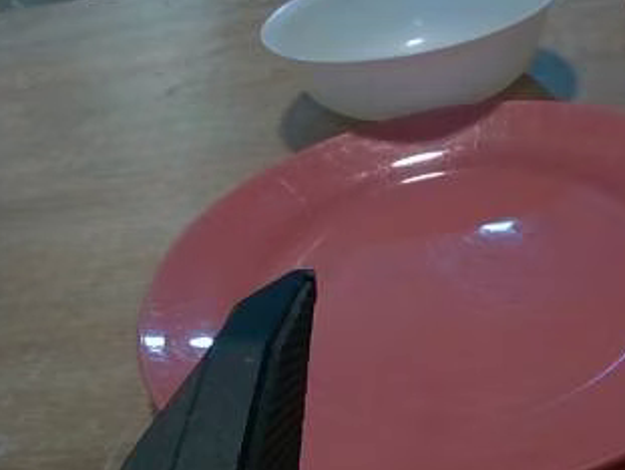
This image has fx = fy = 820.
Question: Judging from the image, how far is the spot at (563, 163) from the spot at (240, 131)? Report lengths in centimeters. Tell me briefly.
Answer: A string stretched from the spot at (563, 163) to the spot at (240, 131) would measure 19.3cm.

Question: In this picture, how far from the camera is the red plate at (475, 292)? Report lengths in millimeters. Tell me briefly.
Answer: The depth of the red plate at (475, 292) is 275mm.

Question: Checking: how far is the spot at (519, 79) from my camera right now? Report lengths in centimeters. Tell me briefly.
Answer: From the lens, the spot at (519, 79) is about 41.5cm away.

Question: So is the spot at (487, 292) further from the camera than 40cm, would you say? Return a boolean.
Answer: False

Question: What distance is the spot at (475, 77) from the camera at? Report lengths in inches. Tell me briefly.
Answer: In camera coordinates, the spot at (475, 77) has a depth of 14.0in.

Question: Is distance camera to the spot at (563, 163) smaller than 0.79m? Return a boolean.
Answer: True

